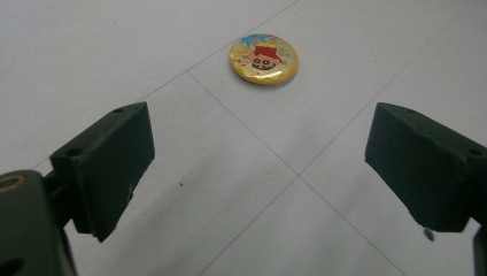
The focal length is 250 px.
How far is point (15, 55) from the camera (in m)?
0.156
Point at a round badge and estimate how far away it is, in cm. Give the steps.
Pixel: (262, 54)
Edges: (230, 59), (298, 59)
Size in pixels = 298 - 230 = 68 px
Real size ≈ 4.3 cm
Depth = focal length × real size / size in pixels = 250 × 4.3 / 68 = 15.8 cm
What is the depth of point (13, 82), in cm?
14.7
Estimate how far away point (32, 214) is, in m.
0.045
